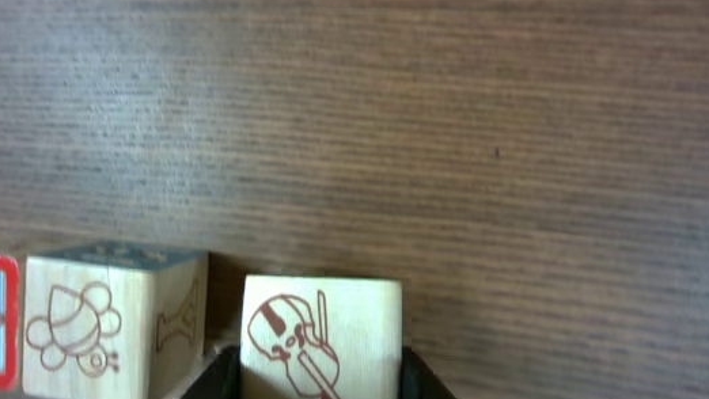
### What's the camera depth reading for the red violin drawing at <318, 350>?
The z-distance from the camera to the red violin drawing at <318, 350> is 3.2 in.

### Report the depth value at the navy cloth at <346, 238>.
I can't find the navy cloth in this picture.

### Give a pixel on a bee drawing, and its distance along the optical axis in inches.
<95, 330>, 3.4 in

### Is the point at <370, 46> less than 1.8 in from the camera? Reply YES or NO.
NO

